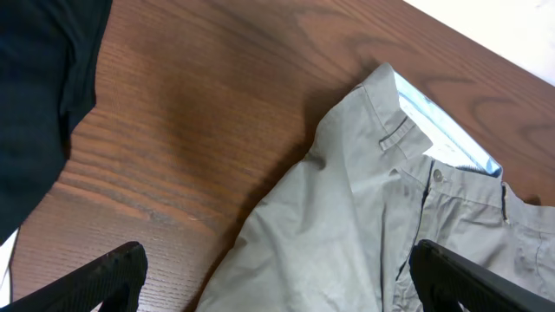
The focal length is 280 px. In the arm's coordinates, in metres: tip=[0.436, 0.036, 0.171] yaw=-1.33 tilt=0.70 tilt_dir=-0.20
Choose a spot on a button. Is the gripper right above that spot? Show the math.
Button: pixel (438, 177)
Where the gripper would land: (212, 222)
Offset right in the image ≈ 0.266 m
Offset up in the image ≈ 0.051 m
Image right, in the arm's axes = (cos(yaw), sin(yaw)) = (cos(-1.33), sin(-1.33)) = (0.238, -0.971)
Image up, in the arm's axes = (-sin(yaw), cos(yaw)) = (0.971, 0.238)
Move = offset right × image right + offset up × image up = 0.266 × (0.238, -0.971) + 0.051 × (0.971, 0.238) = (0.113, -0.246) m
Target = tip + move = (0.436, 0.036) + (0.113, -0.246) = (0.549, -0.210) m
Distance to move = √(0.113² + (-0.246)²) = 0.271 m
Lined up (within 0.02 m)? 0.271 ≥ 0.02, so no
